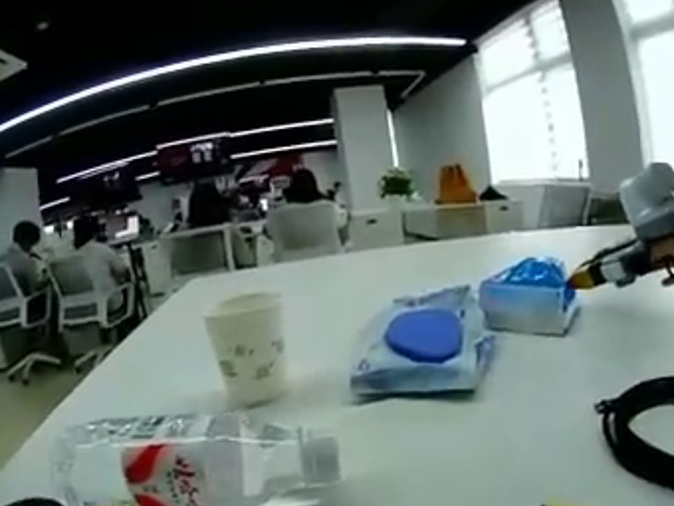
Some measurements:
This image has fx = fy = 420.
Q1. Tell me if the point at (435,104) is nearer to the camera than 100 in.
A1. no

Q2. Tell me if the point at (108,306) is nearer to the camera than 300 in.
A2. yes

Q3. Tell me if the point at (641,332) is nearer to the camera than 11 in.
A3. no

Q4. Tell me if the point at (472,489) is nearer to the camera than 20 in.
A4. yes

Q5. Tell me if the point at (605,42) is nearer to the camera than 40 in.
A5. no

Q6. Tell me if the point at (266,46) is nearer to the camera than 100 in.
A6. no

